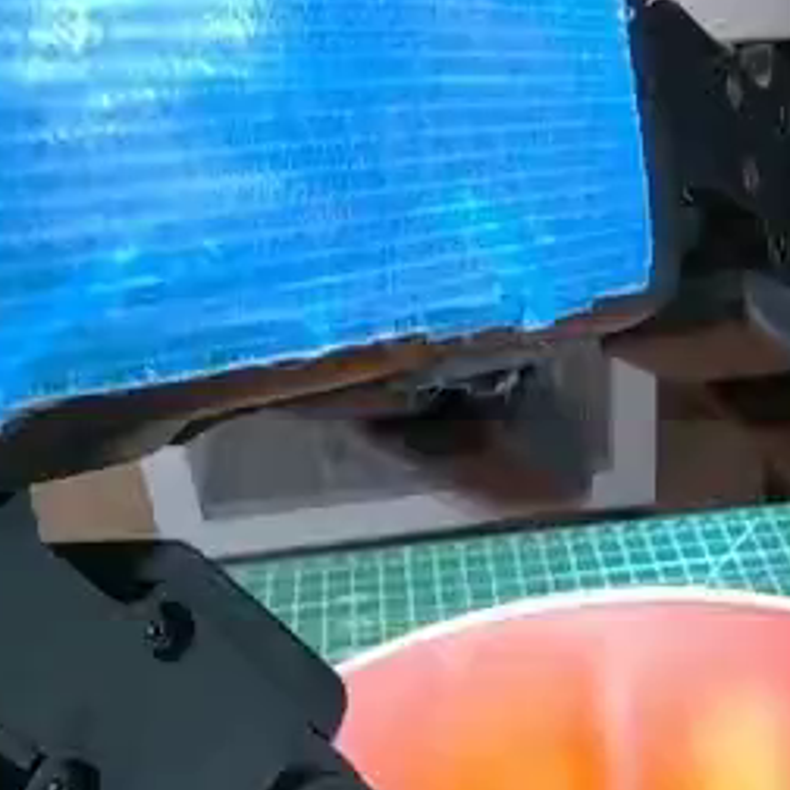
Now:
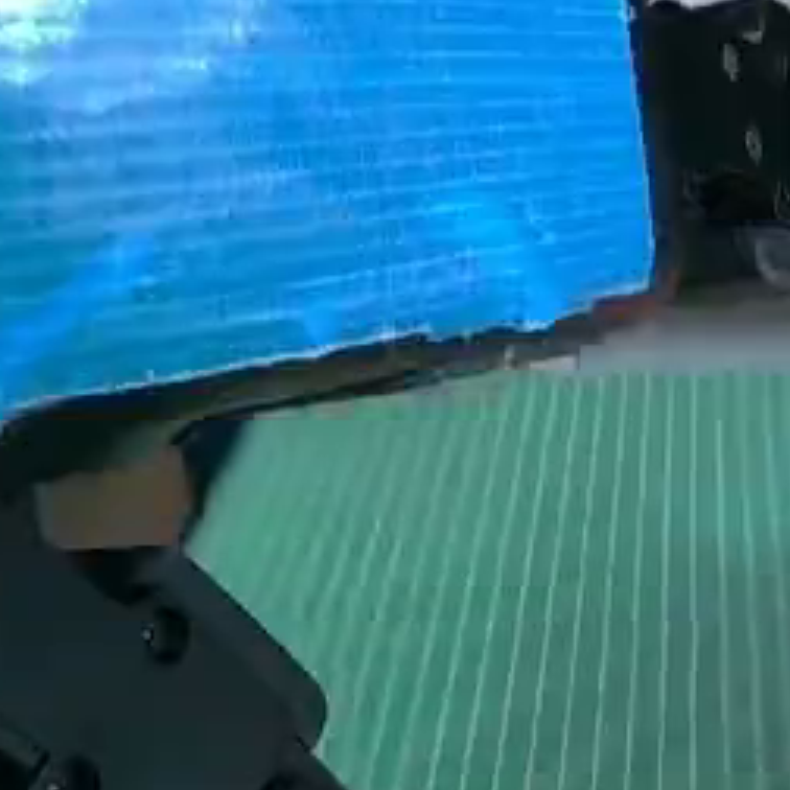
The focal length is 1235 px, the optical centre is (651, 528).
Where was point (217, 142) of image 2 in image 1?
on the gripper
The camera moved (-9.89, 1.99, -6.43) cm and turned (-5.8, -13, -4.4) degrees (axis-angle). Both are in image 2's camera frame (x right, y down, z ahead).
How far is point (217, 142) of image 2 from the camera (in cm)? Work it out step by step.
In image 1: it moves with the camera, so can't triangulate
Estimated depth ≈ 6.0 cm
